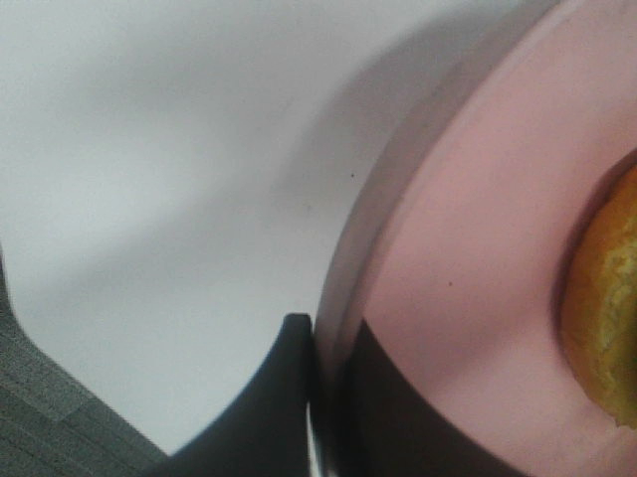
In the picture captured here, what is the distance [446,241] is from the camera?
11.2 centimetres

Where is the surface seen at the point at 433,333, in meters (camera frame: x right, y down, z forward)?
(0.028, 0.027, 0.120)

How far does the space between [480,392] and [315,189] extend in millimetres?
108

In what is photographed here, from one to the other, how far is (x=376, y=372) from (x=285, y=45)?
13.4cm

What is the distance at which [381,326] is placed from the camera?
11.3 cm

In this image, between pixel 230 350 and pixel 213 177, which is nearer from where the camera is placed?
pixel 213 177

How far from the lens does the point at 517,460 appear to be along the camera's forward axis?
5.63 inches

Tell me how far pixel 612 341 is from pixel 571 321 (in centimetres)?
1.0

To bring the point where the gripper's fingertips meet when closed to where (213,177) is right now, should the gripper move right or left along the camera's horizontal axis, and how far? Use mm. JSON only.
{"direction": "left", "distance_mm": 41}

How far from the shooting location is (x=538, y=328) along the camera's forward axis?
0.14m

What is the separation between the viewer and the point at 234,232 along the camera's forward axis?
8.04 inches

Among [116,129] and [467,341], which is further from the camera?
[116,129]

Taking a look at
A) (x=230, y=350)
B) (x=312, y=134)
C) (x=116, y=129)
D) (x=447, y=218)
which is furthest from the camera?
(x=230, y=350)

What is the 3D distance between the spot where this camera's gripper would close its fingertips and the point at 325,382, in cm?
2.5

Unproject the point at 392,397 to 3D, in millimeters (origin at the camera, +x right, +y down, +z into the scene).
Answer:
(12, 29, 81)

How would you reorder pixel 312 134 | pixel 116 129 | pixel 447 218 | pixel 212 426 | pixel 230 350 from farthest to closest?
pixel 230 350
pixel 312 134
pixel 116 129
pixel 447 218
pixel 212 426

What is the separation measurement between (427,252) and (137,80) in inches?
4.65

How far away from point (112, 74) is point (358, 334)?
123 mm

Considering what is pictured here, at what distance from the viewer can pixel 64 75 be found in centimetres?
16.2

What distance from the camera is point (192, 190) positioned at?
0.19m

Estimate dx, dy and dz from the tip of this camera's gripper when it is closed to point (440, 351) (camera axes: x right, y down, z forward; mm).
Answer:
(30, 1, 2)

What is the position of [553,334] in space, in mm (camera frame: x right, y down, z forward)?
(65, 32, 139)

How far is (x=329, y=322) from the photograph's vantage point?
96 mm

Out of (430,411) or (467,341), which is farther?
(467,341)

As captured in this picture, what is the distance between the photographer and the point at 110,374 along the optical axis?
207mm

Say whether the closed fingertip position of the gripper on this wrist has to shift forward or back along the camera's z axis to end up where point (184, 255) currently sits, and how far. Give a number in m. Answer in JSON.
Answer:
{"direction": "forward", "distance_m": 0.080}
